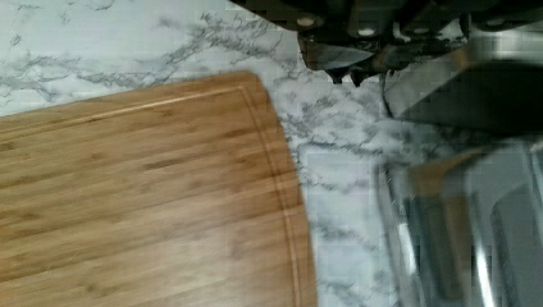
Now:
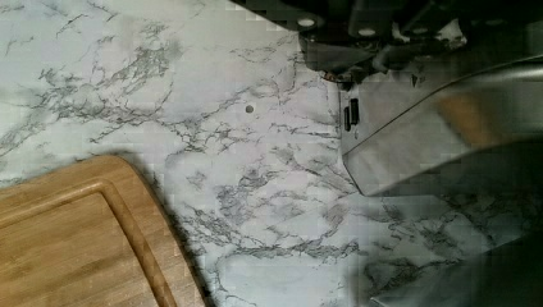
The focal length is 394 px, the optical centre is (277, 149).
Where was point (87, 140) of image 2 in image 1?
[228, 62]
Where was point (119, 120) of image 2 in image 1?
[248, 53]
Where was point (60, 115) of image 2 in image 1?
[212, 44]
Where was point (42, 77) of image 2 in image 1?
[203, 18]
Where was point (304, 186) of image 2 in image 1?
[354, 111]
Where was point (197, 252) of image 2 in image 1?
[287, 139]
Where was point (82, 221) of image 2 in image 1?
[228, 107]
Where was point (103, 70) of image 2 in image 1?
[240, 20]
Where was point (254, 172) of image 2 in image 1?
[325, 98]
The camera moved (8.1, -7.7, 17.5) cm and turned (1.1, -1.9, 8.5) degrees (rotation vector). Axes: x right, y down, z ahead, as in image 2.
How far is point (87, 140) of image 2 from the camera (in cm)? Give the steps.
Same point in image 1: (228, 62)
Lens distortion: small
Corrected for the turn = (228, 62) rotated by (-1.1, 1.9, -8.5) degrees = (230, 77)
Disparity in x = 230 - 87 = 143 px
Pixels from centre = 230 - 277 = -47 px
Depth = (focal length * move right - pixels from centre * move ahead) / disparity = (394 * 8.1 - (-47) * 17.5) / 143 = (3191.4 - (-822.5)) / 143 = 4013.9 / 143 = 28.1 cm
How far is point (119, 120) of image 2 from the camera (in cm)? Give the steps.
Same point in image 1: (248, 53)
Lens distortion: small
Corrected for the turn = (248, 53) rotated by (-1.1, 1.9, -8.5) degrees = (248, 66)
Disparity in x = 248 - 119 = 129 px
Pixels from centre = 248 - 277 = -29 px
Depth = (focal length * move right - pixels from centre * move ahead) / disparity = (394 * 8.1 - (-29) * 17.5) / 129 = (3191.4 - (-507.5)) / 129 = 3698.9 / 129 = 28.7 cm
